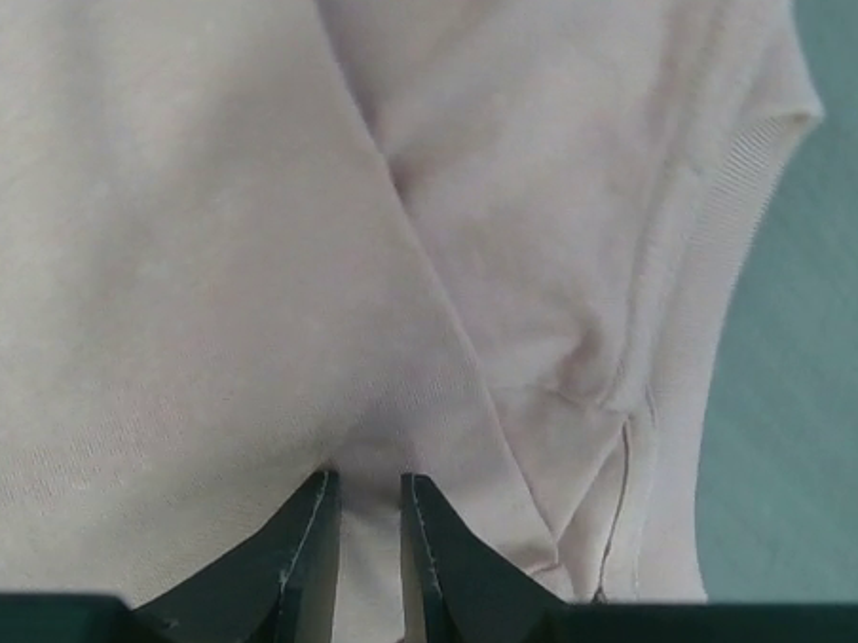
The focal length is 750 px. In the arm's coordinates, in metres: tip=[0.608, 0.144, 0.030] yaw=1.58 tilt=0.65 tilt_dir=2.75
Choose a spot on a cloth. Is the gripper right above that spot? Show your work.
Cloth: at (152, 230)
Going straight down, the gripper lands at: (361, 482)
Gap right in the picture ≈ -0.038 m
Gap up in the picture ≈ 0.050 m
Picture right, in the arm's axes = (cos(yaw), sin(yaw)) = (cos(1.58), sin(1.58)) = (-0.009, 1.000)
Picture up, in the arm's axes = (-sin(yaw), cos(yaw)) = (-1.000, -0.009)
Move = gap right × picture right + gap up × picture up = -0.038 × (-0.009, 1.000) + 0.050 × (-1.000, -0.009) = (-0.050, -0.038) m
New position = tip + move = (0.608, 0.144) + (-0.050, -0.038) = (0.558, 0.106) m
Length of the move = √((-0.050)² + (-0.038)²) = 0.063 m
Lined up (within 0.02 m)? 0.063 ≥ 0.02, so no
